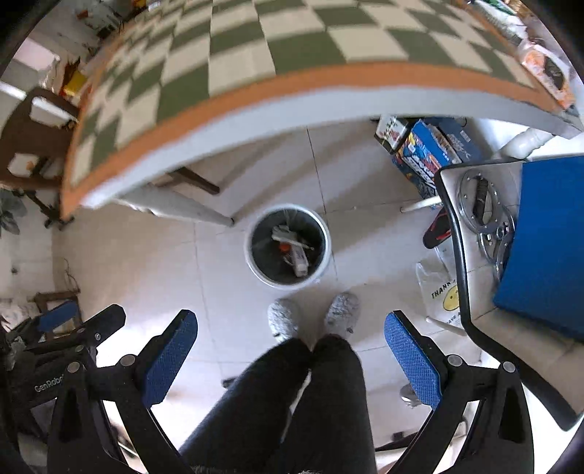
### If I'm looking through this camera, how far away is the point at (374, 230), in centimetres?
86.1 centimetres

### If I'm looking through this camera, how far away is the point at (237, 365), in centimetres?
91.6 centimetres

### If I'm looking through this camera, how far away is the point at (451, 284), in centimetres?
69.7 centimetres

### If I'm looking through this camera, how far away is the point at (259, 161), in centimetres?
94.7 centimetres

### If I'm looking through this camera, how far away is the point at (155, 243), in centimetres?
100.8 centimetres

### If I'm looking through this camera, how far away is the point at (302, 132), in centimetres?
92.6 centimetres

